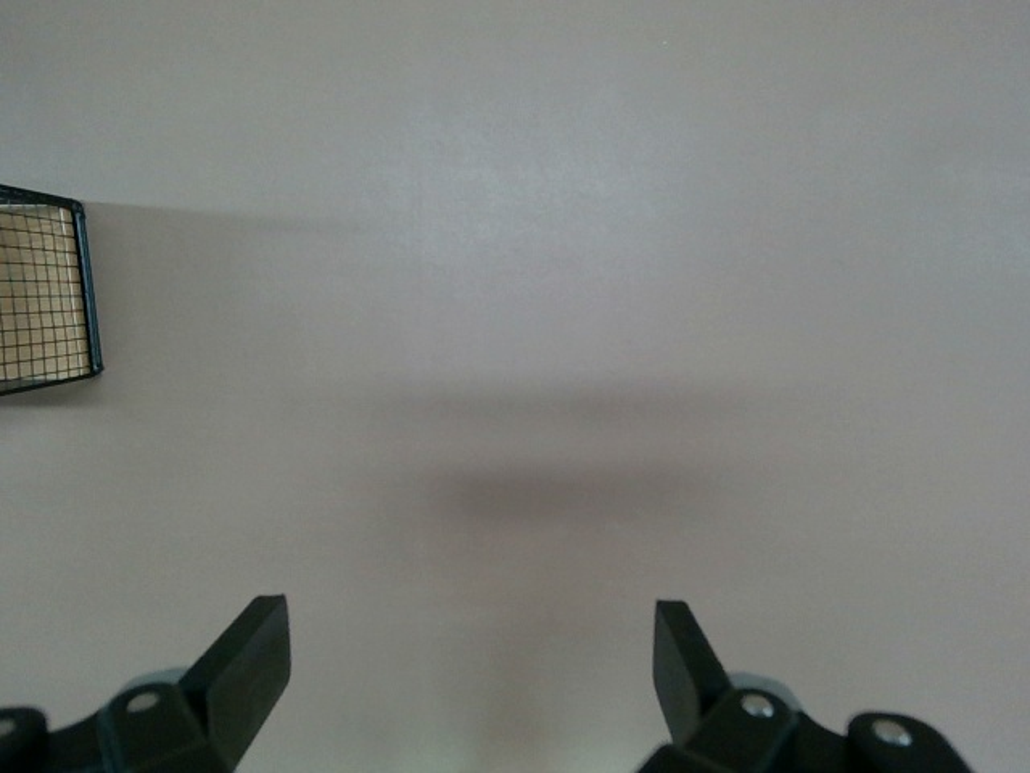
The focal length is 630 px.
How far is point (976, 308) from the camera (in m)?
0.555
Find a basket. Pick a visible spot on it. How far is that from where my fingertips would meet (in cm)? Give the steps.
Where the fingertips would meet: pixel (478, 615), depth ≈ 16.4 cm
Basket: pixel (41, 290), depth ≈ 52.9 cm
Ahead = object depth − fingertip depth = 52.9 − 16.4 = 36.5 cm
Right of the fingertips ≈ -39.9 cm
Down from the fingertips ≈ -14.4 cm
Straight-line distance = √(ahead² + right² + down²) = √(36.5² + (-39.9)² + (-14.4)²) = 56.0 cm
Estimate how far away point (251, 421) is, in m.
0.587
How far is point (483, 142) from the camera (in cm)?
54.3
